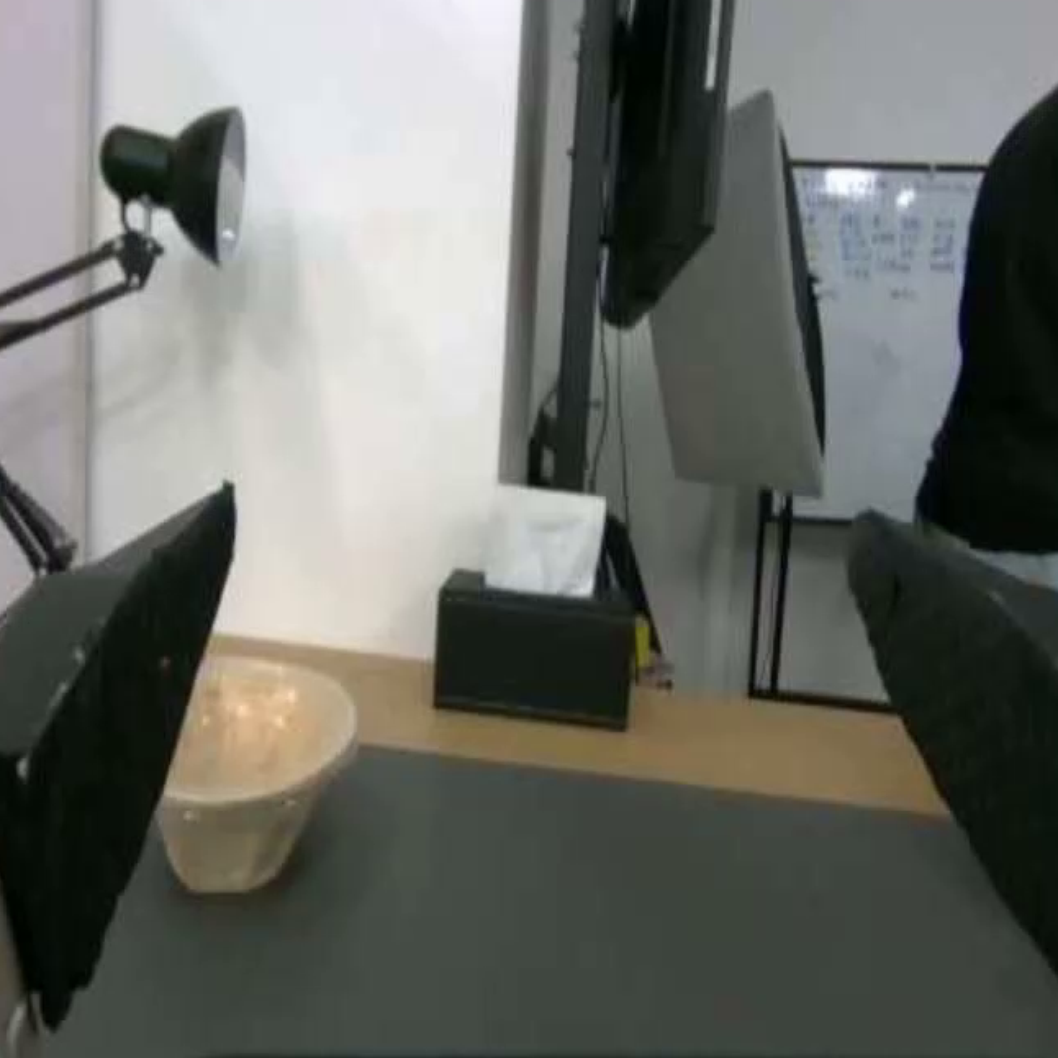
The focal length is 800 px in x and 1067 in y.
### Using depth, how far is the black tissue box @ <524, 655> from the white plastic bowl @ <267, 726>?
0.288 metres

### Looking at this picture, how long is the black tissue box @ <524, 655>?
0.195 metres

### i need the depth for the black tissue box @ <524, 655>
0.796 metres

